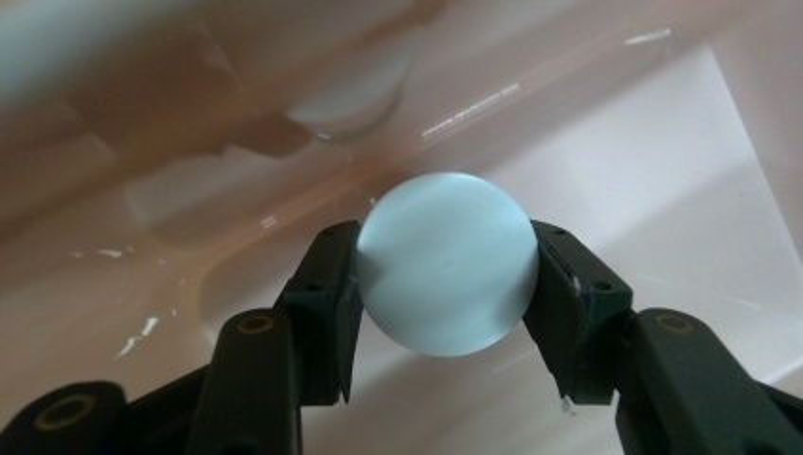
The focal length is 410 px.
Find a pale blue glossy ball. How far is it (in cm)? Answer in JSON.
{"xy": [446, 262], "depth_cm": 8.8}
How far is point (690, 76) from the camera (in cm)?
14.6
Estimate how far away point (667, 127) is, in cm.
14.8
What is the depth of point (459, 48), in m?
0.138
